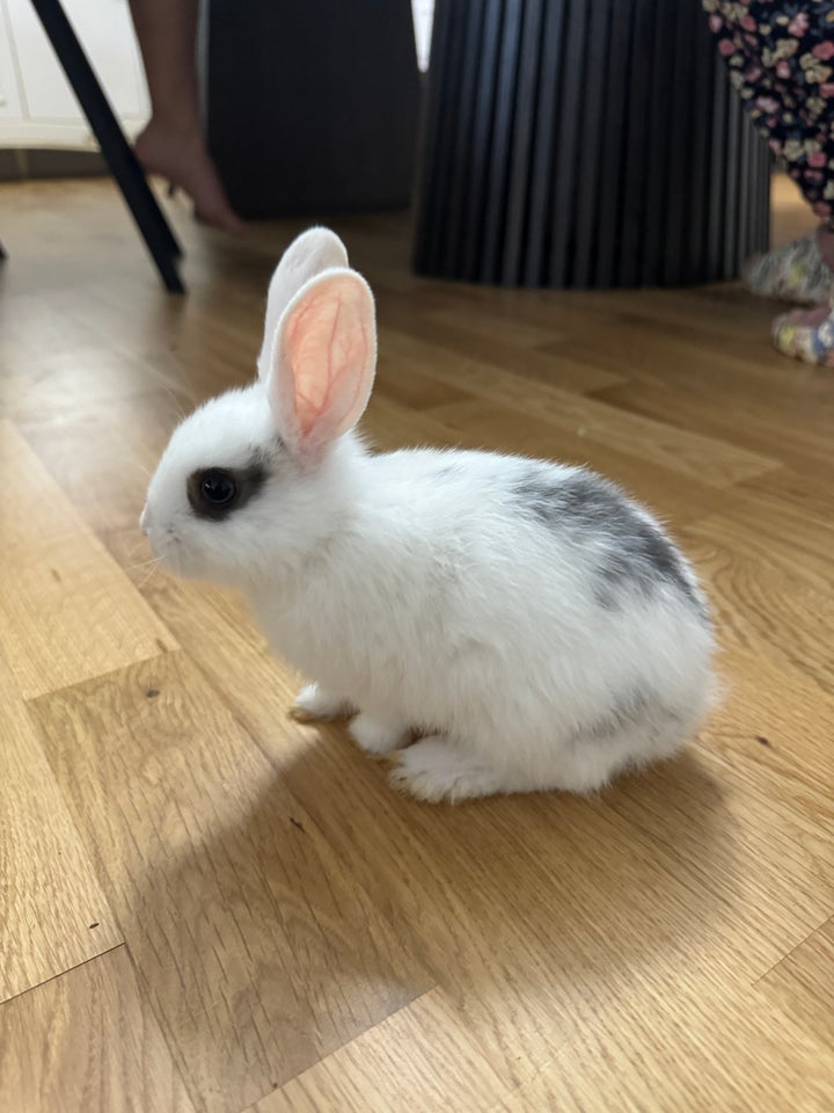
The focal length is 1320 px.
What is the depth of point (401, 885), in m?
0.390
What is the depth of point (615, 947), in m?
0.370
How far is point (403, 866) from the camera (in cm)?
39.6
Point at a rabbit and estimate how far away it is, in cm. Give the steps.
Position in the image: (432, 567)
Edges: (214, 400), (673, 753)
Size in the image = sqrt((673 - 214)^2 + (753 - 400)^2) = 579 px
True size: about 18.0 cm
Depth = focal length * true size / size in the image = 1320 * 18.0 / 579 = 41.0 cm
